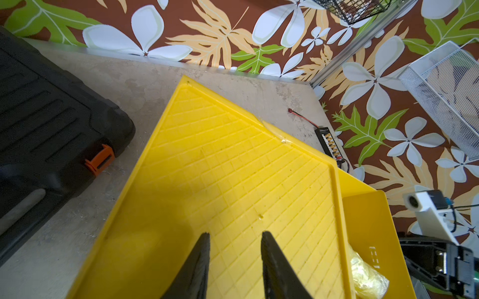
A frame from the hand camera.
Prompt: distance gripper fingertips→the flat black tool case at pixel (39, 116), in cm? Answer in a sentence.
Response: The flat black tool case at pixel (39, 116) lies roughly 28.3 centimeters from the fingertips.

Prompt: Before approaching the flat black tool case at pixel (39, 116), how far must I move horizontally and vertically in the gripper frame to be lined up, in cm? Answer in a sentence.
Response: In the gripper frame, pointing the fingers straight at the flat black tool case at pixel (39, 116) calls for a shift of 24.5 centimeters left and 2.7 centimeters up.

